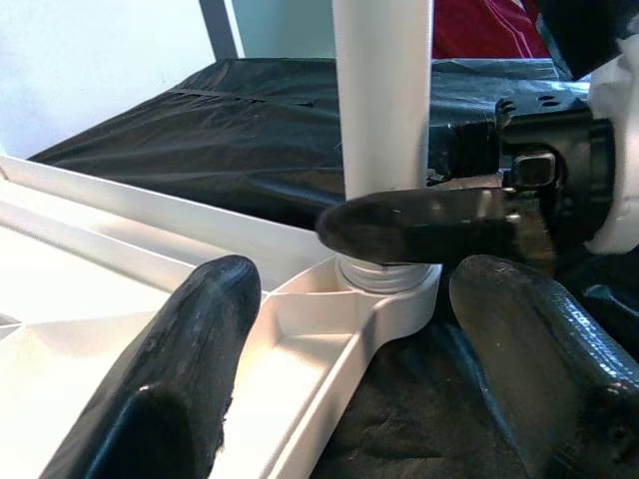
Question: In this picture, how far from the camera is the spot at pixel (240, 18)?
A. 151.7 cm
B. 77.2 cm
Answer: B.

Question: Find the depth of the spot at pixel (376, 183).
A. 53.4 cm
B. 8.8 cm
C. 16.0 cm
D. 29.3 cm
Answer: C.

Question: How far from the camera would you say the spot at pixel (516, 135) is?
A. 7.0 cm
B. 9.8 cm
C. 13.9 cm
Answer: C.

Question: Guess how far the spot at pixel (112, 270) is from the lens.
A. 52.0 cm
B. 25.2 cm
Answer: B.

Question: Compare the spot at pixel (163, 364) with the spot at pixel (345, 143): which one is closer to the camera?
A. the spot at pixel (163, 364)
B. the spot at pixel (345, 143)
Answer: A.

Question: How far is it from the spot at pixel (376, 183) over to the spot at pixel (400, 445)?
A. 15.5 cm
B. 10.0 cm
Answer: B.

Question: Estimate the camera's range to the spot at pixel (400, 445).
A. 29.9 cm
B. 15.2 cm
Answer: B.

